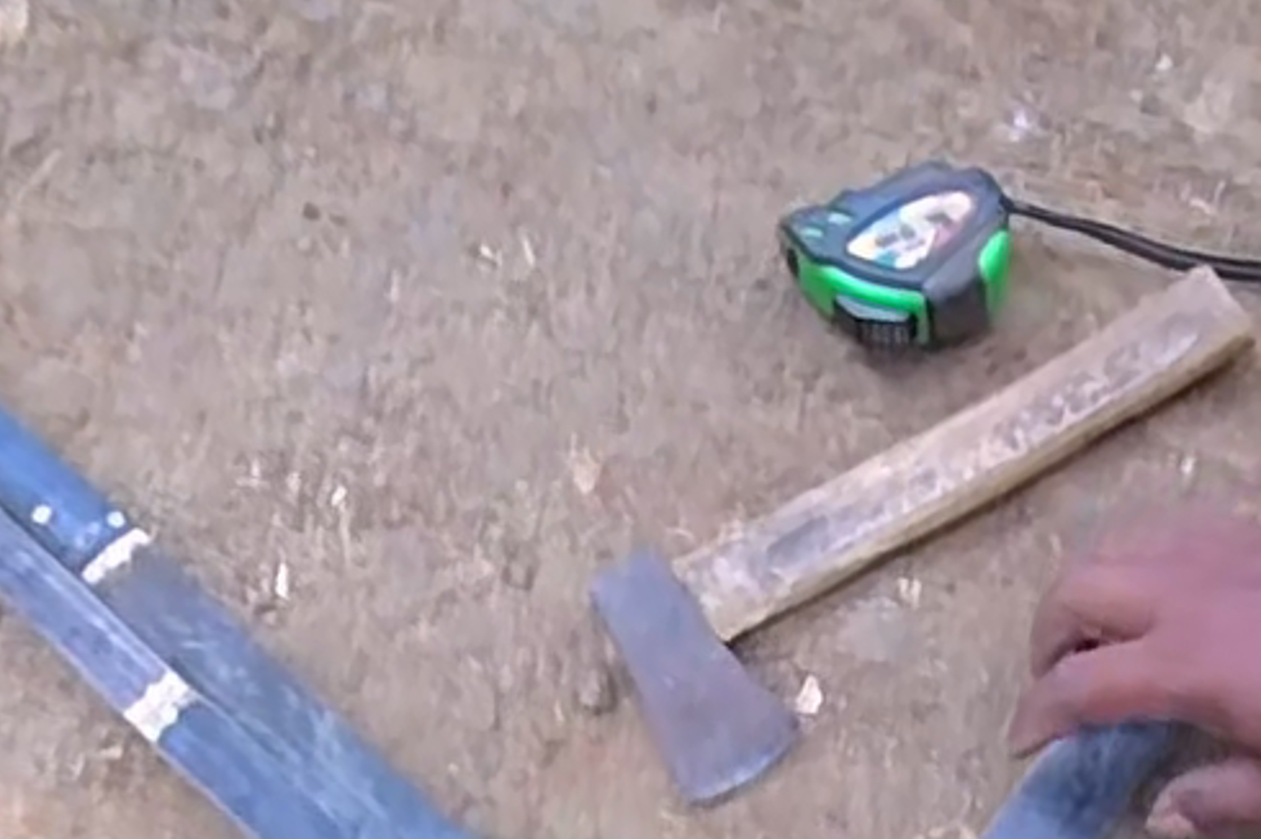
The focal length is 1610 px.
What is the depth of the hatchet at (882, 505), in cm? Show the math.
Endpoints: (617, 654), (1251, 335)
True span ≈ 26.6 cm
Apparent span = √((1251 − 617)² + (654 − 335)²) = 710 px
Depth = focal length × true span ÷ apparent span = 1610 × 26.6 ÷ 710 = 60.3 cm
